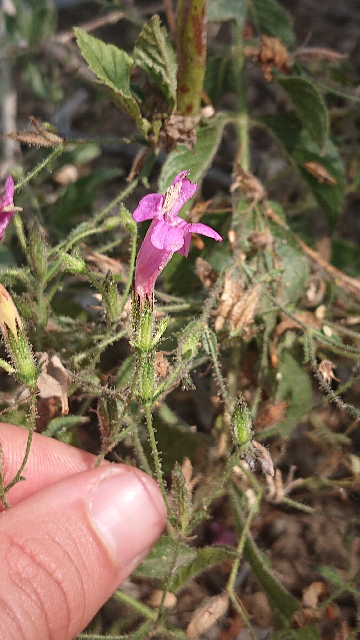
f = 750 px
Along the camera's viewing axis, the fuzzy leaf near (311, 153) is 0.174 metres out.
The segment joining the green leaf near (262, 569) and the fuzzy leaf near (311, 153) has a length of 0.093 metres.
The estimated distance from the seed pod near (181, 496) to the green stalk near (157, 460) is 0.010 metres.
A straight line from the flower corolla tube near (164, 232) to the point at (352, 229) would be 0.121 metres long.
